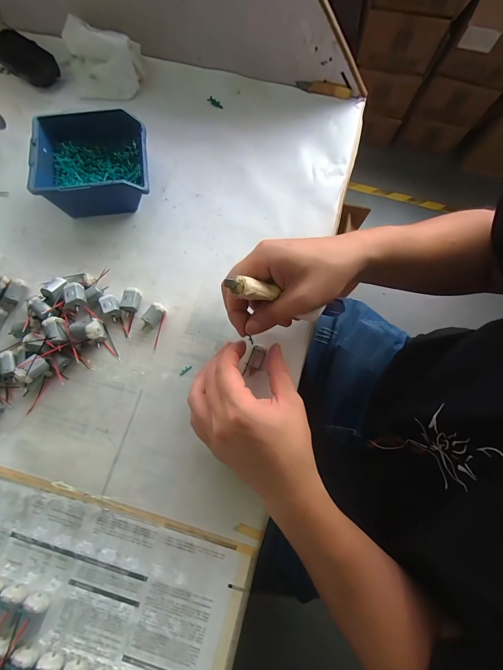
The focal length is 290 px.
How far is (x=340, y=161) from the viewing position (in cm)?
40.3

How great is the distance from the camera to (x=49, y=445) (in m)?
0.302

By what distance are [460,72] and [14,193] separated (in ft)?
4.951

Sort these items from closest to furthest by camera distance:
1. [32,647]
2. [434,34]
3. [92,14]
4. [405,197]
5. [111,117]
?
[32,647], [111,117], [92,14], [434,34], [405,197]

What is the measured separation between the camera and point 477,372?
0.240 meters

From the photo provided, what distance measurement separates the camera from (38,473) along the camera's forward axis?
294mm

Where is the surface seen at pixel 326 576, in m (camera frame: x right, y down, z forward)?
(0.064, 0.204, 0.248)

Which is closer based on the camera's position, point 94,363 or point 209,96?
point 94,363

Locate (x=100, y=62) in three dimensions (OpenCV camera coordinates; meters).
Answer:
(-0.218, -0.393, 0.423)

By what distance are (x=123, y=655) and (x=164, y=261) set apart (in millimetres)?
385

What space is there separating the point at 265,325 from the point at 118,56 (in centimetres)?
43.8

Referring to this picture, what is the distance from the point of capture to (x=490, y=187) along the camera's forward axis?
1.327m

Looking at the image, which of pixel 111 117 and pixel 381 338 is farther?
pixel 381 338

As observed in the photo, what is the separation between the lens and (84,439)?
0.304 metres

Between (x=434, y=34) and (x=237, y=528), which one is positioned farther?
(x=434, y=34)

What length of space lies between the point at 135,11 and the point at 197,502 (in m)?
0.632

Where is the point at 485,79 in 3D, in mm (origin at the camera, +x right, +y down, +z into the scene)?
(874, -954, 1094)

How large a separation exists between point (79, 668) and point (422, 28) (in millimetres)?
1673

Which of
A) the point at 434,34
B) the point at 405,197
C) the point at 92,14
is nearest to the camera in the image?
the point at 92,14

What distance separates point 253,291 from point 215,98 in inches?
14.40

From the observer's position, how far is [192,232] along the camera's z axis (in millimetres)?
372

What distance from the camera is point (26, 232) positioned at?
369mm

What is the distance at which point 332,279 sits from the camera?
0.246 metres
